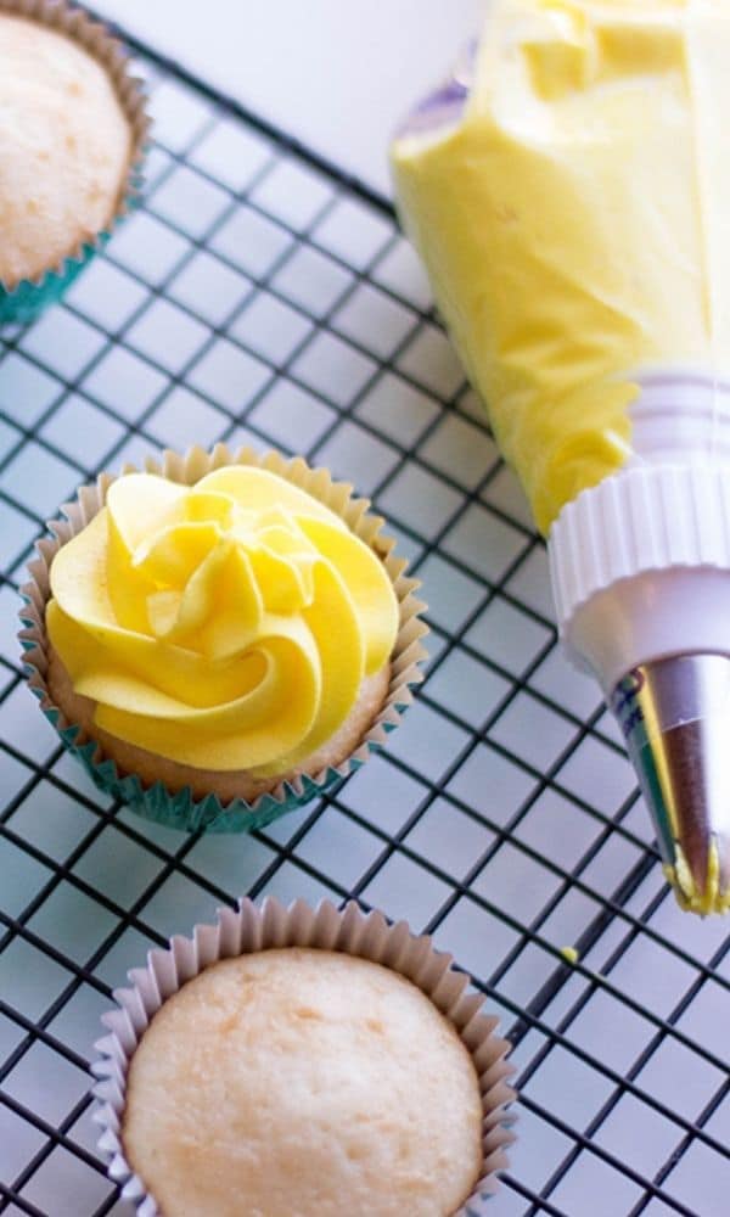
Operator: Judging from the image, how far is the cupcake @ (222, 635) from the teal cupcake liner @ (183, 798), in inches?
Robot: 1.2 in
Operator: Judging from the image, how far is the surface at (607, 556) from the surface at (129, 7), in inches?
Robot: 7.8 in
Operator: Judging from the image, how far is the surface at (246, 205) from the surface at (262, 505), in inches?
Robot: 3.7 in
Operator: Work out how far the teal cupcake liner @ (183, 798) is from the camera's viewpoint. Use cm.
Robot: 50.4 cm
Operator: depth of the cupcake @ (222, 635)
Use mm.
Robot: 499 mm
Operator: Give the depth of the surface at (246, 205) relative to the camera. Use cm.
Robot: 58.2 cm
